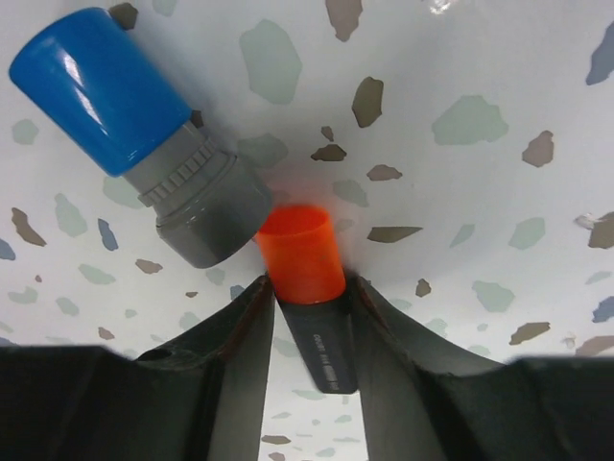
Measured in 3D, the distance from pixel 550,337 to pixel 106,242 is 18.9 cm.
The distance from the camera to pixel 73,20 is 7.8 cm.
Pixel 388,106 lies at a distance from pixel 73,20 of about 7.6 cm.
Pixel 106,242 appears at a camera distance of 15.0 cm.
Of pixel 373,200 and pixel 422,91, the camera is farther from pixel 373,200.
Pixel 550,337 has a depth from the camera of 16.0 cm.
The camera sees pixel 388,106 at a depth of 10.3 cm.
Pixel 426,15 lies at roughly 8.8 cm from the camera.
